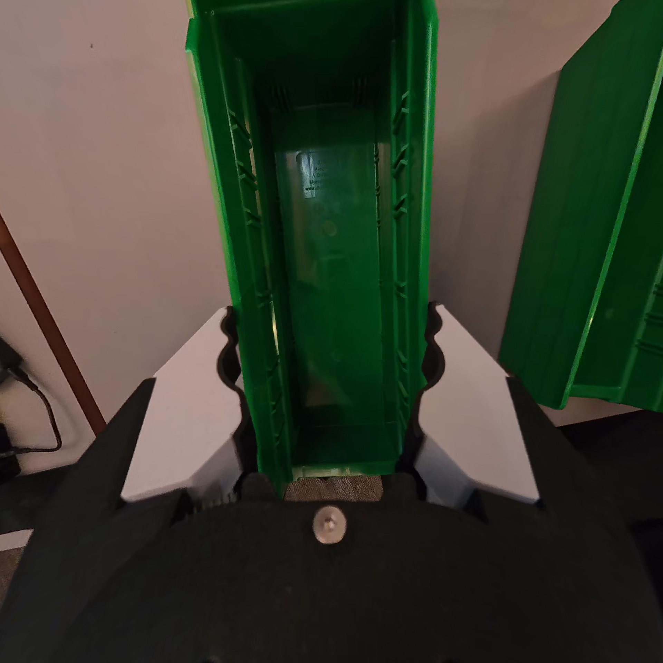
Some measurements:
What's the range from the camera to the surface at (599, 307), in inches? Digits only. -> 11
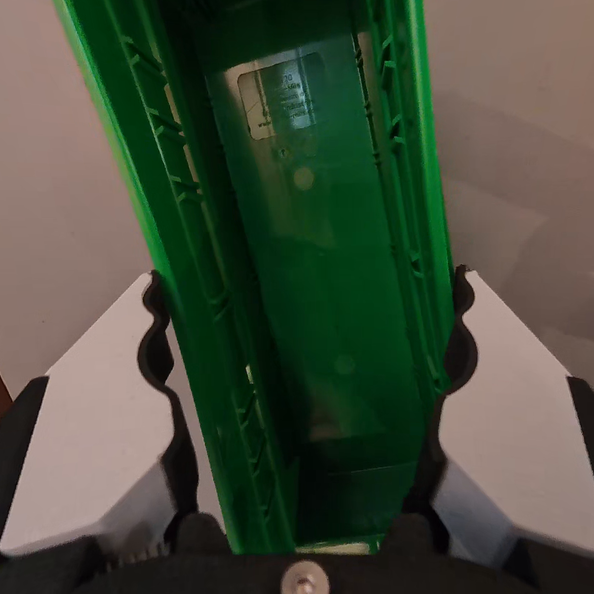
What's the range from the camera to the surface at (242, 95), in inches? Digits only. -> 8
